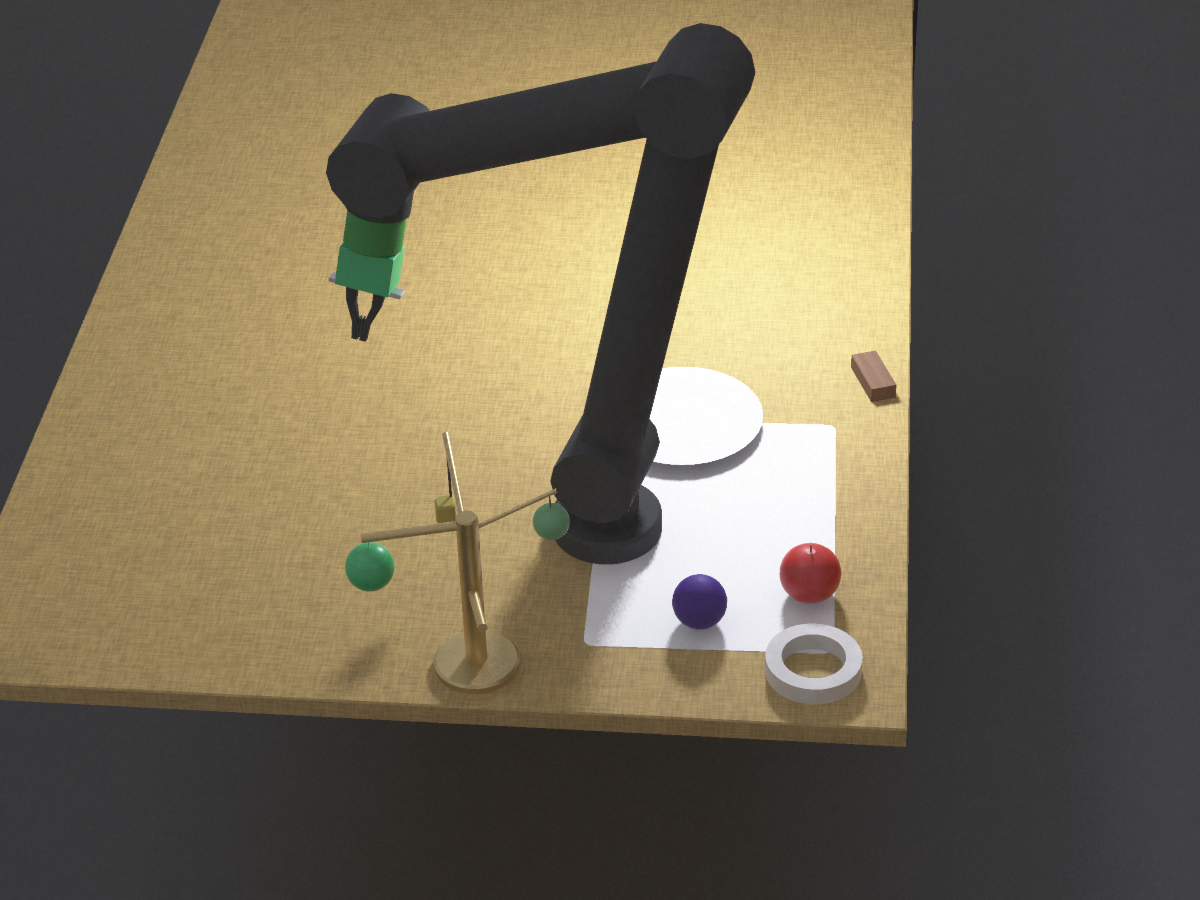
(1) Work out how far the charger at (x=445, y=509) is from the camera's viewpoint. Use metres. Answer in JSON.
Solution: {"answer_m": 3.20}
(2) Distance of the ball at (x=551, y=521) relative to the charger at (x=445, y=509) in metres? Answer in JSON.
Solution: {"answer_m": 0.22}
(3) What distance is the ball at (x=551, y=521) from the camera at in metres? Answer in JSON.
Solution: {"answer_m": 3.02}
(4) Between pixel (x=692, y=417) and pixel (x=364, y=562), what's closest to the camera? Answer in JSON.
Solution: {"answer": "pixel (x=364, y=562)"}
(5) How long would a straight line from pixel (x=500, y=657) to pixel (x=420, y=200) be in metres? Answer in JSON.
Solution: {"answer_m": 1.03}
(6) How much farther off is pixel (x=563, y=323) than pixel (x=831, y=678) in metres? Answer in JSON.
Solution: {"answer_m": 0.61}
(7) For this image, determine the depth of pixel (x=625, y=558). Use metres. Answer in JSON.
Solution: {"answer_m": 3.29}
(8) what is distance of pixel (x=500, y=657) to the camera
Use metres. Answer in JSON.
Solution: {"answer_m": 3.15}
